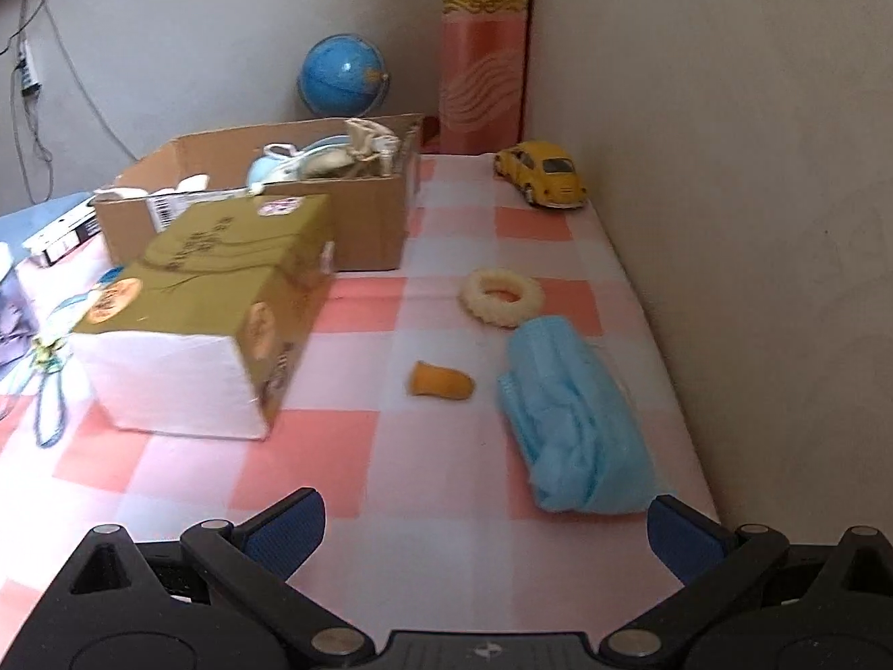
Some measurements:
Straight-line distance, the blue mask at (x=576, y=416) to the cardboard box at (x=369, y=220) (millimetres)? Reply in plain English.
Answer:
Roughly 178 mm in a straight line.
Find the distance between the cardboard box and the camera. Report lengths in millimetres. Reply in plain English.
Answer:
About 278 mm.
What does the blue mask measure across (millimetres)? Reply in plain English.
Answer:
That'd be about 46 mm.
